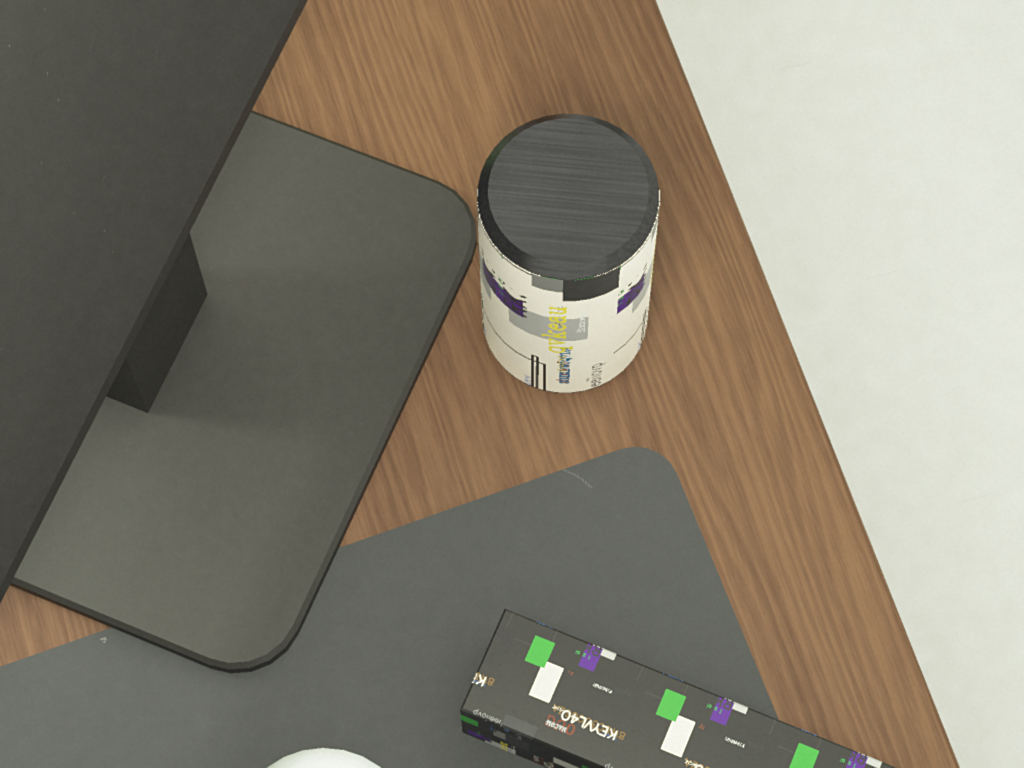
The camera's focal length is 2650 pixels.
**From this vantage point, how far off is the can seen at (x=566, y=251)?
A: 1.94 m
B: 0.22 m
C: 0.95 m
D: 0.46 m**
C

**How wide is the can seen at (x=566, y=251), for grasping purposes?
A: 0.23 m
B: 0.03 m
C: 0.06 m
D: 0.12 m**
C

